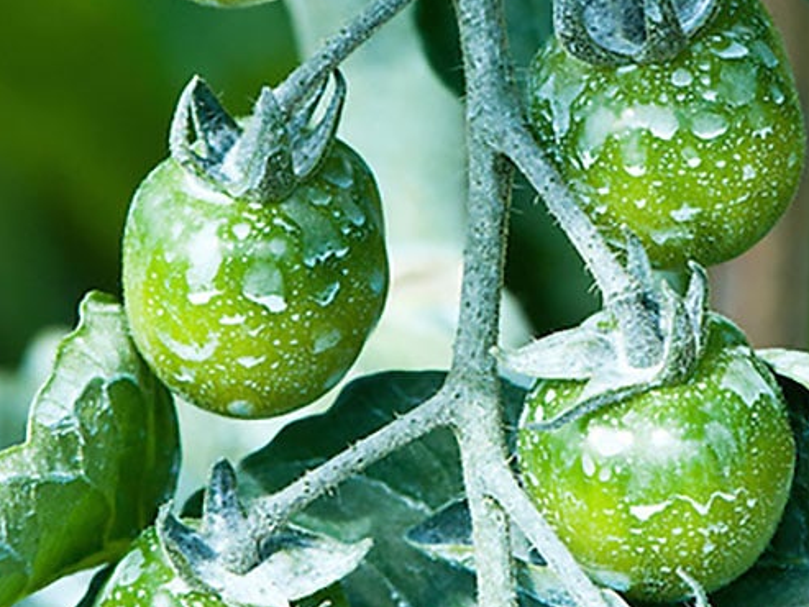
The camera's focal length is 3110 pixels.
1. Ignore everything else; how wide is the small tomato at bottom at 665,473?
2.4 cm.
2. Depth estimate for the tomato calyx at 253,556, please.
30.4 cm.
